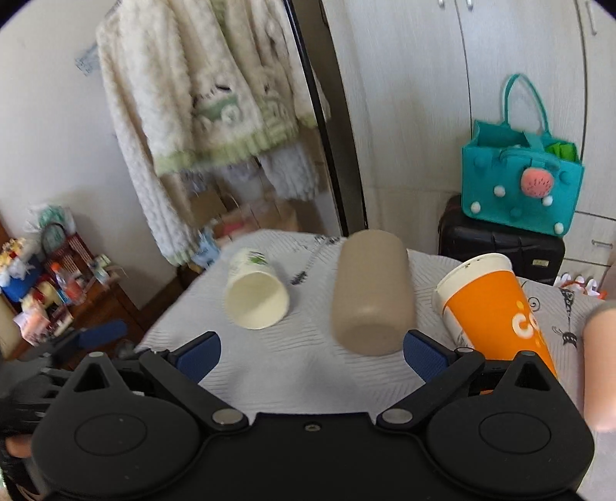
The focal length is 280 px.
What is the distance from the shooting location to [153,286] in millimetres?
1345

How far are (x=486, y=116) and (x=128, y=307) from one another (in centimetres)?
129.8

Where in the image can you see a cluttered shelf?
[46,285]

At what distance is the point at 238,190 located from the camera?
4.326 ft

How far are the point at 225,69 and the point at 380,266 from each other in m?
0.549

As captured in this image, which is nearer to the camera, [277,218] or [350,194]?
[277,218]

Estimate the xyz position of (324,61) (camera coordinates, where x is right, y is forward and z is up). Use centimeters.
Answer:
(4.5, 78.1, 69.9)

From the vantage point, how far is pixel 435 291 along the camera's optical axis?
22.9 centimetres

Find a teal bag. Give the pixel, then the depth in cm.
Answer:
[524, 181], 43.8 cm

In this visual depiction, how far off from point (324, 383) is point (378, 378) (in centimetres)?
4.8

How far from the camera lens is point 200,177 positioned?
1313 millimetres

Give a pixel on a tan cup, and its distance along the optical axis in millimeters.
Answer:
(372,293), 220 millimeters

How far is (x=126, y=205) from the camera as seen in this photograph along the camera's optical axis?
3.741 ft

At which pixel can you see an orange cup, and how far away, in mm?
[497, 312], 179 mm

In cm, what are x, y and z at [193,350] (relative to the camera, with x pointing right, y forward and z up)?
(-4.9, 10.9, -3.4)

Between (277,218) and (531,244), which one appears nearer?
(531,244)

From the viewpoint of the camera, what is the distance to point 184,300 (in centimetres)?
37.0

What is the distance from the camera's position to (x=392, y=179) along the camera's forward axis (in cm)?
81.8

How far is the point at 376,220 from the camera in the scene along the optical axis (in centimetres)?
94.7

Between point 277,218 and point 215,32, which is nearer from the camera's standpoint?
point 215,32

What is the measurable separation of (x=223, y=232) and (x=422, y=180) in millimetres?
715
